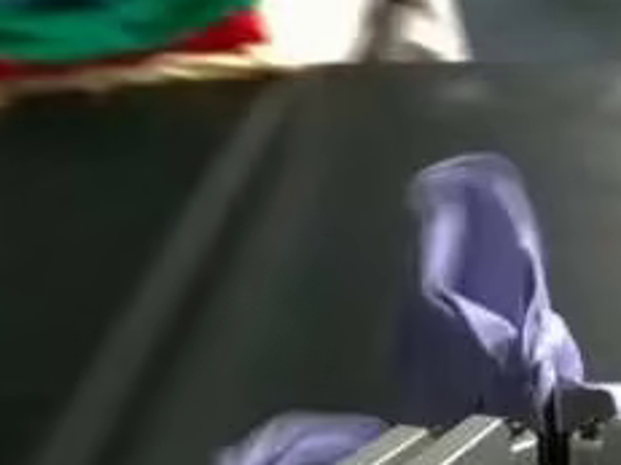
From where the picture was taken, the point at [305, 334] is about 39 cm away.
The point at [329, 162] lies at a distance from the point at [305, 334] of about 15 cm.
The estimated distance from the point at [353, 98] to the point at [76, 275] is 22 cm.
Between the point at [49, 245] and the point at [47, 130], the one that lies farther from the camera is the point at [47, 130].
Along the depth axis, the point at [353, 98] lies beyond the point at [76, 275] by 13 cm.
